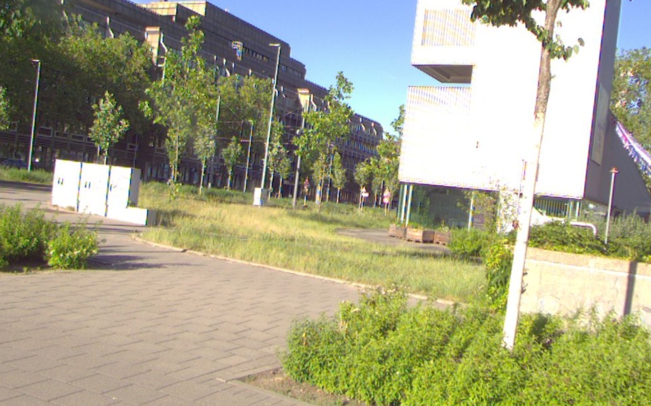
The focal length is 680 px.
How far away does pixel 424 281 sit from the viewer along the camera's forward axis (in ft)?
35.0

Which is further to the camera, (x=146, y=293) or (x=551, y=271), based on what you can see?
(x=551, y=271)

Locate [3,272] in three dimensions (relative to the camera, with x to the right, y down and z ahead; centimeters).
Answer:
(-373, 78, 789)

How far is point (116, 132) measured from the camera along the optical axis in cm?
4214

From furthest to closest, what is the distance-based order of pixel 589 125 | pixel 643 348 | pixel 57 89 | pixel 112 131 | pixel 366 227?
pixel 57 89 > pixel 112 131 > pixel 366 227 > pixel 589 125 > pixel 643 348

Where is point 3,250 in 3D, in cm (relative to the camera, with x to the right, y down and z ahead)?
(-394, 56, 831)

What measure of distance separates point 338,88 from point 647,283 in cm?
3085

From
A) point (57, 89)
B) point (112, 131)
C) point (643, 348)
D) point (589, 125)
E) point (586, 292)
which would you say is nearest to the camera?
point (643, 348)

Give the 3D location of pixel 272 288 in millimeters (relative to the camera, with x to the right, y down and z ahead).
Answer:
(-709, 1091, 8979)

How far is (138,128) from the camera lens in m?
78.7

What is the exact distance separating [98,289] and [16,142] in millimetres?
77033

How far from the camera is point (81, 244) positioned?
8.69m

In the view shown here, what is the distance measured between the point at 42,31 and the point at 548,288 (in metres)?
7.50

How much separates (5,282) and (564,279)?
668 cm

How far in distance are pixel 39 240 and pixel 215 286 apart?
2.36 meters

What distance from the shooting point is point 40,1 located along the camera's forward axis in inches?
356

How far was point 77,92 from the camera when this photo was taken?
68.4 m

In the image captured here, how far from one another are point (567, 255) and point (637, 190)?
149 feet

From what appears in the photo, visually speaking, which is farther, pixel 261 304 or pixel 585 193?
pixel 585 193

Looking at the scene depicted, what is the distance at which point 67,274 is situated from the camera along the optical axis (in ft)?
27.5

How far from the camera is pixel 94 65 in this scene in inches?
2900

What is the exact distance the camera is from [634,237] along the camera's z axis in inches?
573

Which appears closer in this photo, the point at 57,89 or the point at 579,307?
the point at 579,307
